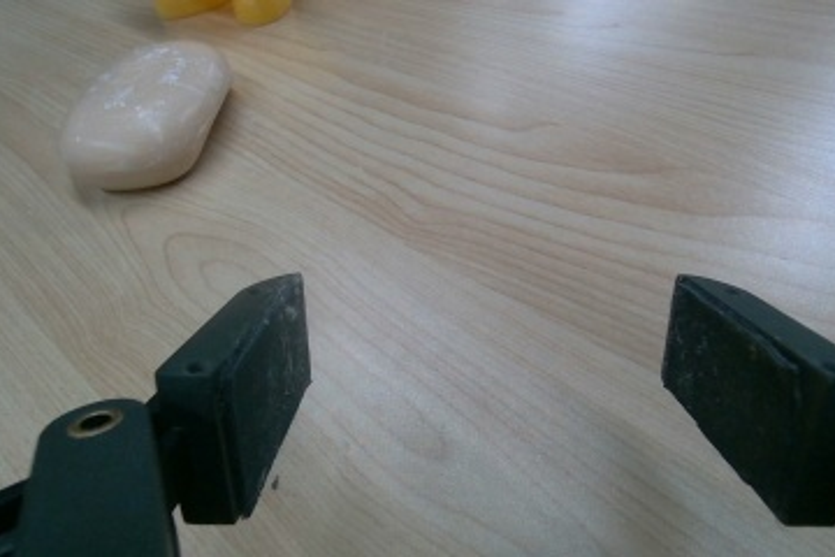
For a two-finger grasp, how wide is the pale pink soap bar at pixel (138, 124) in inches? Roughly is fine. Just the number.
Answer:
2
For this image, determine the depth of the pale pink soap bar at pixel (138, 124). In inches, please. Roughly is fine. Just the number.
Answer:
7
